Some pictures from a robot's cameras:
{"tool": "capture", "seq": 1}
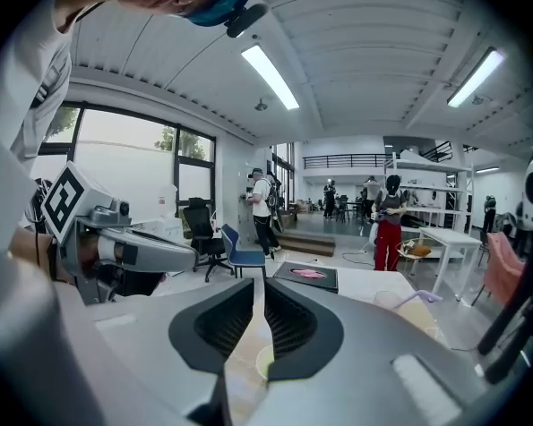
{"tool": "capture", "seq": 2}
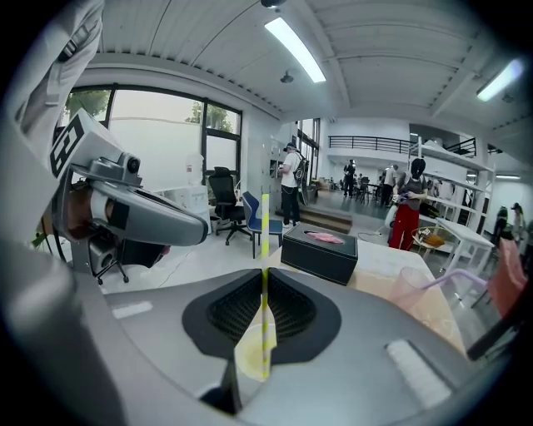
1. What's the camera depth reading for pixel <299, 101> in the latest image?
~243 cm.
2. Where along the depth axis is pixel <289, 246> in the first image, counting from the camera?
~280 cm.
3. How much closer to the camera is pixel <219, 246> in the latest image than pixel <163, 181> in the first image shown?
29 cm.
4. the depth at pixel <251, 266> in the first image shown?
~135 cm.
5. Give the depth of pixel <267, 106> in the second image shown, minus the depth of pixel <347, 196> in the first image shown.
-198 cm.
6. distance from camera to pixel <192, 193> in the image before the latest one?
~257 cm.
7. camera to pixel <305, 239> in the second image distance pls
~34 cm.
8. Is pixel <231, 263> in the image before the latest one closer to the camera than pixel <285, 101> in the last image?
Yes.
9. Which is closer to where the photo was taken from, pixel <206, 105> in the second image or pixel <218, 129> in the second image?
Pixel <206, 105> in the second image.
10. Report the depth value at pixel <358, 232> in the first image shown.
~292 cm.
